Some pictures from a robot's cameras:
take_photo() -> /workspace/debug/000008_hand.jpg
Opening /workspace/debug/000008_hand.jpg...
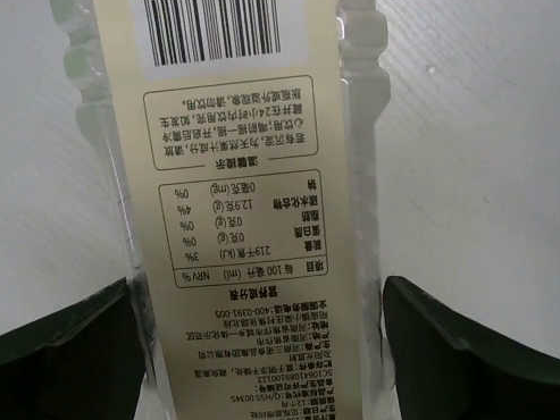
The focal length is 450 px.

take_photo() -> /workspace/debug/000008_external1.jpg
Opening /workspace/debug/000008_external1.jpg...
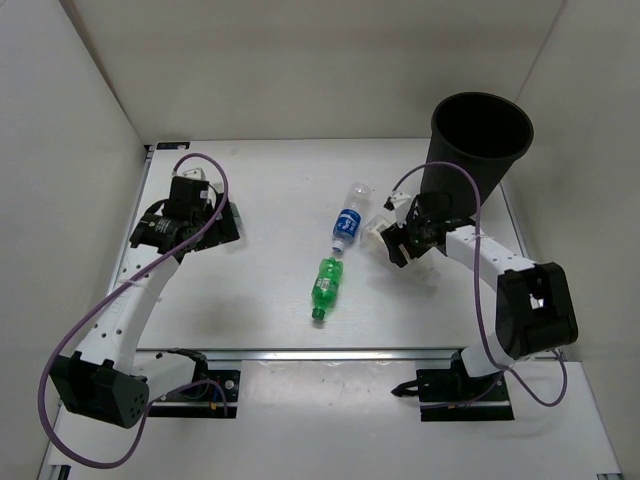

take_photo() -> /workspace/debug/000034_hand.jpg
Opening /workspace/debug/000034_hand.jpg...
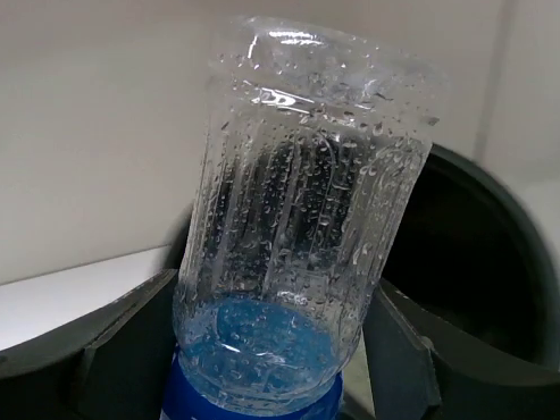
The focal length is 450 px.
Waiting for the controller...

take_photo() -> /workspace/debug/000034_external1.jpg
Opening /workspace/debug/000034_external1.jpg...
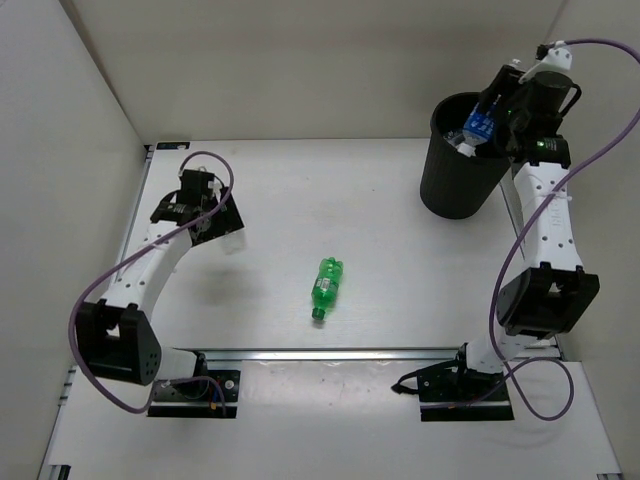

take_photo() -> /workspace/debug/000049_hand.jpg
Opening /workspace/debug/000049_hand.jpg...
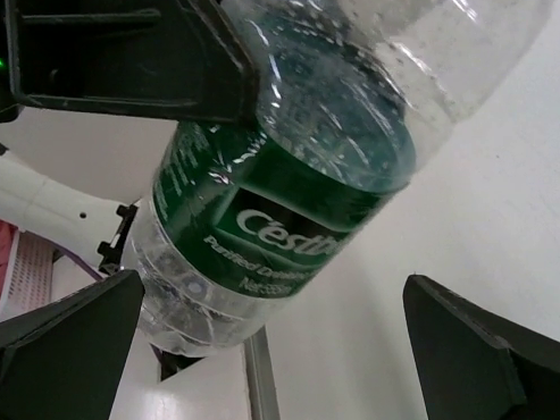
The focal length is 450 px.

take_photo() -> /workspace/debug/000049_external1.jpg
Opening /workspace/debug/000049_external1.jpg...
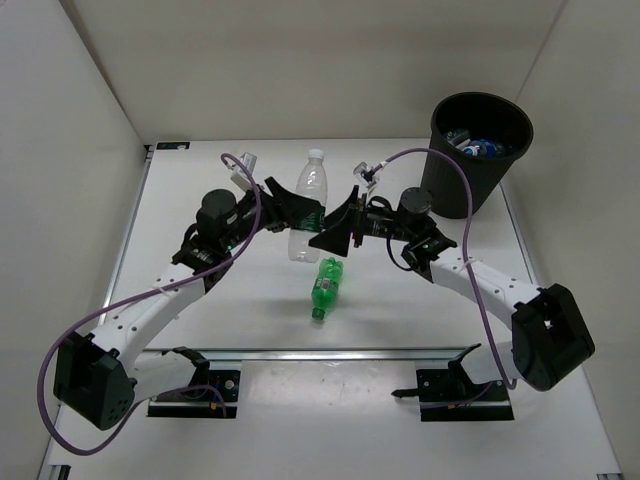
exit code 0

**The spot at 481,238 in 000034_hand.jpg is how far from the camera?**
30.0 cm.

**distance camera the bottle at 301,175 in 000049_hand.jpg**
11.4 cm.

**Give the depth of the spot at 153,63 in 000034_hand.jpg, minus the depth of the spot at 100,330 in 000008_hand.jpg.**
30.4 cm.

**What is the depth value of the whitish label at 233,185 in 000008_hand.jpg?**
10.3 cm.

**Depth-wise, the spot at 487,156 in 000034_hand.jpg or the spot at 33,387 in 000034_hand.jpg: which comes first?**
The spot at 33,387 in 000034_hand.jpg.

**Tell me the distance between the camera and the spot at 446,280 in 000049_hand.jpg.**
39.0 cm.

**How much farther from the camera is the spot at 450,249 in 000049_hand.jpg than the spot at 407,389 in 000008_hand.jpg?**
29.1 cm.

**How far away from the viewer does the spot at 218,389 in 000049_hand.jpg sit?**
46.4 cm.

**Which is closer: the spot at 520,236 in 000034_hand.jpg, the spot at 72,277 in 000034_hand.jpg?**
The spot at 520,236 in 000034_hand.jpg.

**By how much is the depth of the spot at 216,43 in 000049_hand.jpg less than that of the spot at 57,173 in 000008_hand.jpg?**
7.1 cm.

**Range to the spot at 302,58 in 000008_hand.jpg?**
9.7 cm.

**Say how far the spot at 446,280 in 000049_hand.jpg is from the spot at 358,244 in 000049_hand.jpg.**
11.1 cm.

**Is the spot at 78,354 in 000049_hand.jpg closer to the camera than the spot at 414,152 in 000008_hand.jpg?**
Yes.

